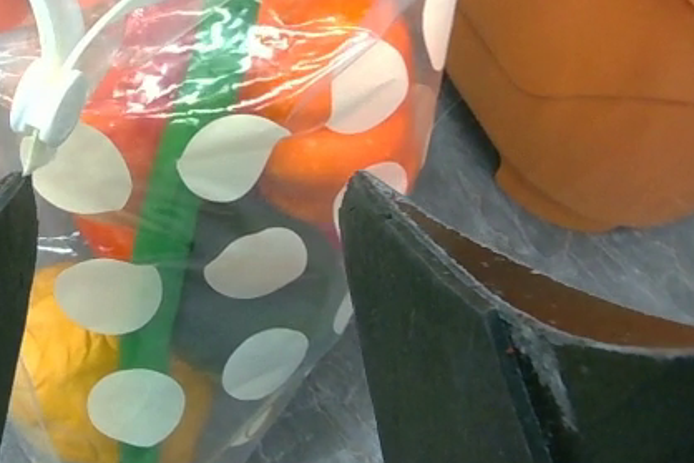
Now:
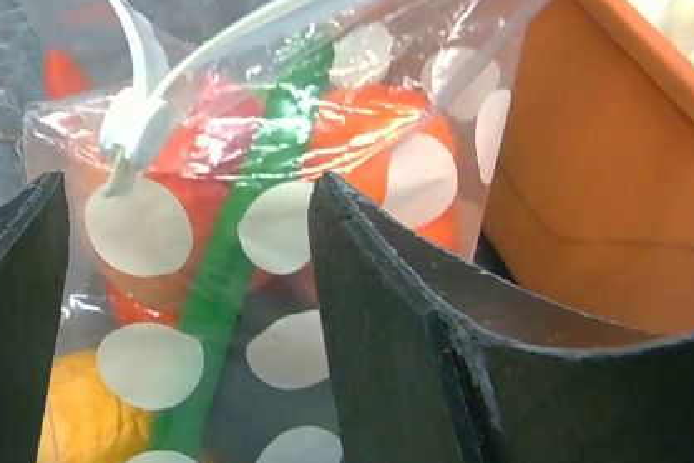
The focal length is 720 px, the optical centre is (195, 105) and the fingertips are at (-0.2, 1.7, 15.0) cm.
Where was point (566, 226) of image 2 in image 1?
[536, 84]
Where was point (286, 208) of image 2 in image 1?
[226, 143]
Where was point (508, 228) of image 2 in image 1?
[479, 85]
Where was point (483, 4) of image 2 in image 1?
out of view
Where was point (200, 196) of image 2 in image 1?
[134, 136]
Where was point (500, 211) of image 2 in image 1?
[470, 69]
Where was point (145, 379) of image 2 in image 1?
[106, 308]
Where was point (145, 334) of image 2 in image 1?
[99, 269]
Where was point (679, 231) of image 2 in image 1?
[647, 84]
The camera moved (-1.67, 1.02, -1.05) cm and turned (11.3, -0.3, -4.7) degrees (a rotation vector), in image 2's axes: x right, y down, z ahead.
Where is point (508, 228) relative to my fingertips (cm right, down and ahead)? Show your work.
Match in image 1: (479, 85)
Lens distortion: small
Corrected for the turn = (479, 85) rotated by (-11.3, 0.3, 4.7) degrees = (483, 252)
Parallax in x = 483 - 508 = -25 px
Pixels from centre = 483 - 195 = 288 px
Depth = (focal length * move right - pixels from centre * move ahead) / parallax = (720 * (-1.67) - 288 * (-1.05)) / (-25) = (-1202.4 - (-302.4)) / (-25) = -900 / (-25) = 36.0 cm
Right of the camera = (x - centre x) * depth / focal length = (508 - 195) * 36.0 / 720 = 15.7 cm
Down from the camera = (y - centre y) * depth / focal length = (228 - 105) * 36.0 / 720 = 6.2 cm
From the fingertips = (right, down, depth) - fingertips = (15.7, 6.2, 36.0) - (-0.2, 1.7, 15.0) = (15.9, 4.5, 21.0) cm
If I closed now, would that point be between the fingertips? no
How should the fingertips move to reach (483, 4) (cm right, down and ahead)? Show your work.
Match in image 1: out of view, so can't triangulate
Estimated depth ~ 18.4 cm
Right of the camera = (x - centre x) * depth / focal length = (483 - 195) * 18.4 / 720 = 7.4 cm
Down from the camera = (y - centre y) * depth / focal length = (4 - 105) * 18.4 / 720 = -2.6 cm
From the fingertips = (right, down, depth) - fingertips = (7.4, -2.6, 18.4) - (-0.2, 1.7, 15.0) = (7.6, -4.3, 3.4) cm
If I closed now, would that point be between the fingertips? no
